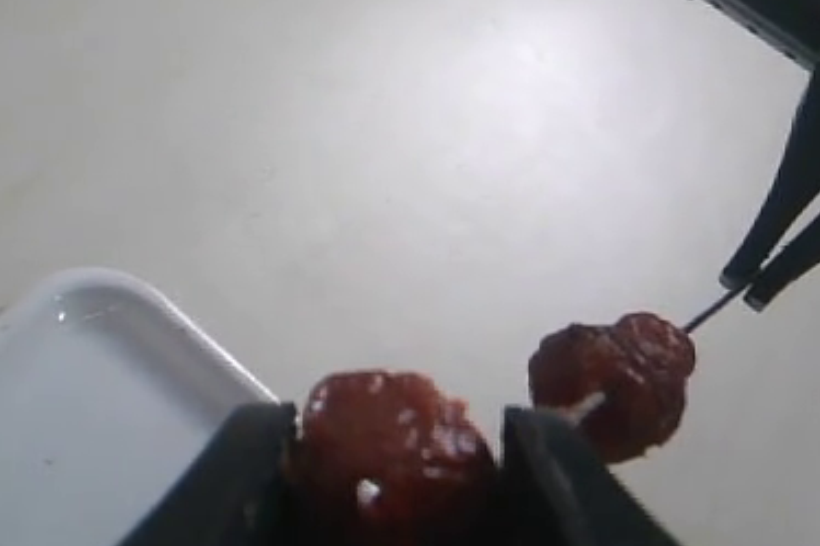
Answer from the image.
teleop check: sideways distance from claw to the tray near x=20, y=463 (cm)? 10.9 centimeters left.
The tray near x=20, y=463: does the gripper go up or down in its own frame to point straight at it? Down.
